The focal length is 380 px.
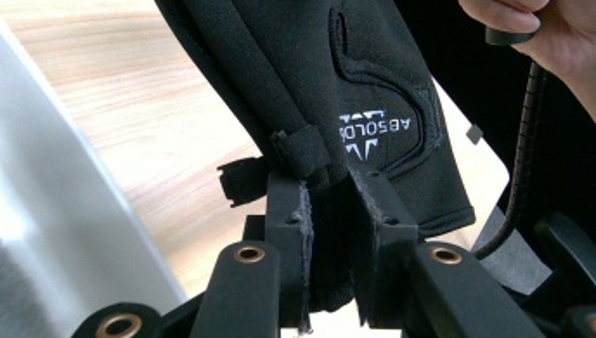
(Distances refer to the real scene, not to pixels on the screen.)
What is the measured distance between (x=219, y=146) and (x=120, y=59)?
10.3cm

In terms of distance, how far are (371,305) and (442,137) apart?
0.281ft

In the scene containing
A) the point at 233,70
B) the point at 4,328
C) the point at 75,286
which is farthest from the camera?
the point at 75,286

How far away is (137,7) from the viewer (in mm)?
328

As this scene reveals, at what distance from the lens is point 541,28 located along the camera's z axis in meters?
0.215

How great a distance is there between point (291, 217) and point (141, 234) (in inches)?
3.41

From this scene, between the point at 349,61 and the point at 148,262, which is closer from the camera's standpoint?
the point at 349,61

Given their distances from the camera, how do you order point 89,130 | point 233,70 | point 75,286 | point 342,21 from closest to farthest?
1. point 233,70
2. point 342,21
3. point 75,286
4. point 89,130

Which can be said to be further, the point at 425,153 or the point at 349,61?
the point at 425,153

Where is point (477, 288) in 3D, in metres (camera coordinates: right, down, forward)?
(0.030, 0.020, 0.062)

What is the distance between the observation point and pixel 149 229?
23.9 centimetres

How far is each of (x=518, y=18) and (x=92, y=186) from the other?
0.225 metres

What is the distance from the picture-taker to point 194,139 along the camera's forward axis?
0.960 ft

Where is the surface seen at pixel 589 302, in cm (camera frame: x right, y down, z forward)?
(33.7, 15.4, 43.8)

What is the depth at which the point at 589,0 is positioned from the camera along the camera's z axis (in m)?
0.189

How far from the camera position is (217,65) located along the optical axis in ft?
0.295

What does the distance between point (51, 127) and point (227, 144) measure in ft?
0.530

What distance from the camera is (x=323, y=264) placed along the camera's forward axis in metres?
0.096

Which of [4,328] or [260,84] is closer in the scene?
[260,84]

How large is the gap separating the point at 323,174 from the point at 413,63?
0.065 m

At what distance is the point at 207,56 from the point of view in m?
0.089

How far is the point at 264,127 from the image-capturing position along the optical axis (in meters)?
0.094

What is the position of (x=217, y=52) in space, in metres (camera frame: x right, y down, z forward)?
(-0.019, -0.027, 0.087)
